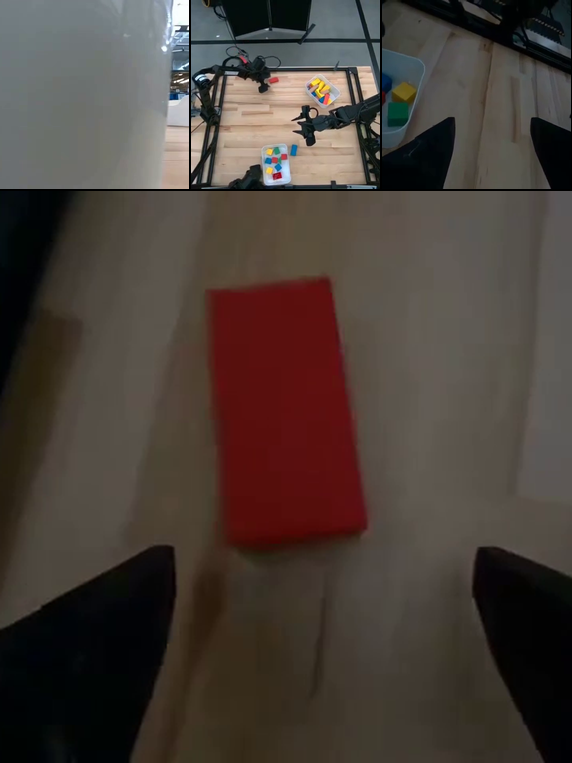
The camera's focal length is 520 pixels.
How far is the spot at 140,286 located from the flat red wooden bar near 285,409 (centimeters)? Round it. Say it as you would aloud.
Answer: Six centimetres
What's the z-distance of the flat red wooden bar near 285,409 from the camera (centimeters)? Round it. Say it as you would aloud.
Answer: Twelve centimetres
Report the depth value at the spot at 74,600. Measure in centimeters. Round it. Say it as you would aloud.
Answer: Eight centimetres
